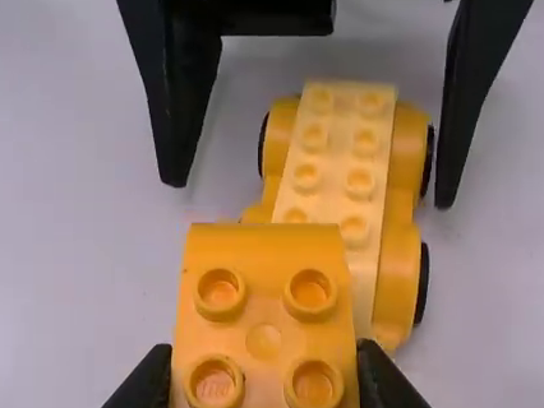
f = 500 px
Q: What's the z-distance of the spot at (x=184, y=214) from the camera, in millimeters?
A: 199 mm.
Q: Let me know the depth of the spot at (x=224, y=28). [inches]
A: 8.5 in.
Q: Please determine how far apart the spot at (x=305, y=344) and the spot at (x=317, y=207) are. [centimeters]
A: 6.5 cm.
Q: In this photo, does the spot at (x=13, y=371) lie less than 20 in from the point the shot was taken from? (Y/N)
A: Y.
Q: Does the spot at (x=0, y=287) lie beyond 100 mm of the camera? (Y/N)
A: Y.
